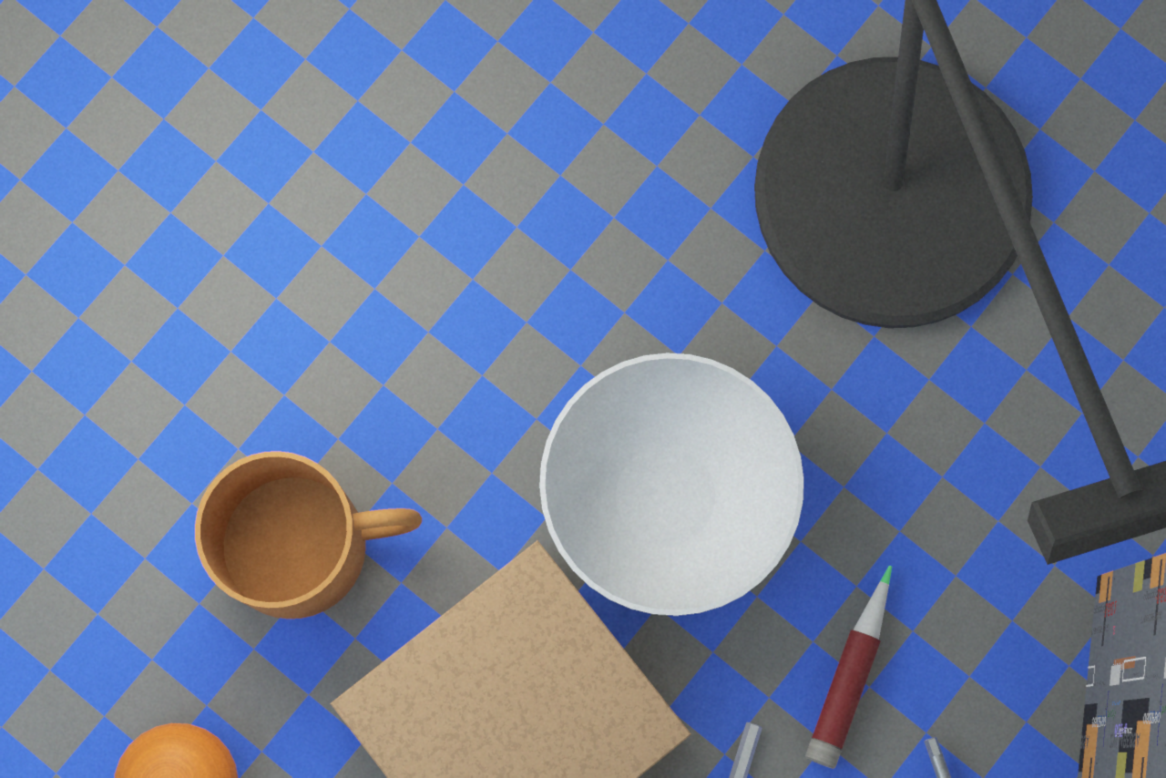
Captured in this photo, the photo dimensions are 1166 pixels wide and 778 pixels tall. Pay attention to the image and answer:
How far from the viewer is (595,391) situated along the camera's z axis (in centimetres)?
121.7

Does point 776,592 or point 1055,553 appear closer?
point 1055,553

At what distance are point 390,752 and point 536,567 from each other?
131mm

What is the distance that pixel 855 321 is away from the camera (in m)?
1.27

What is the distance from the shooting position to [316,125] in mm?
1293

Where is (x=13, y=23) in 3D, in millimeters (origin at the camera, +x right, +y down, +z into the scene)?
(-353, -227, 1301)

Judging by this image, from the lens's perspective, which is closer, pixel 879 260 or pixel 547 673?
pixel 547 673

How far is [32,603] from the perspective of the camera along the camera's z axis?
123.9cm

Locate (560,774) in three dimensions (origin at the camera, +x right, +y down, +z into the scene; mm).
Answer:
(-12, 214, 1163)

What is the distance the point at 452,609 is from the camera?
3.862ft

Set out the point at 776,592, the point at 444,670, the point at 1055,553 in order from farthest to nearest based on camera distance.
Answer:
the point at 776,592
the point at 444,670
the point at 1055,553

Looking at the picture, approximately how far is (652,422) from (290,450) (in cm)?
21.8

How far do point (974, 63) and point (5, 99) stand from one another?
0.60m

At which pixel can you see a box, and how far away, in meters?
[513,690], 1.170 meters

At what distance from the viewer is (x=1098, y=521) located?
1.00 metres

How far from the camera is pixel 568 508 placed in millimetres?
1230

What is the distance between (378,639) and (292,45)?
0.37m

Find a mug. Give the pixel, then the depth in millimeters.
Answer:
(287, 534), 1245 millimeters

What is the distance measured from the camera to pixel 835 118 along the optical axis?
1.28 metres
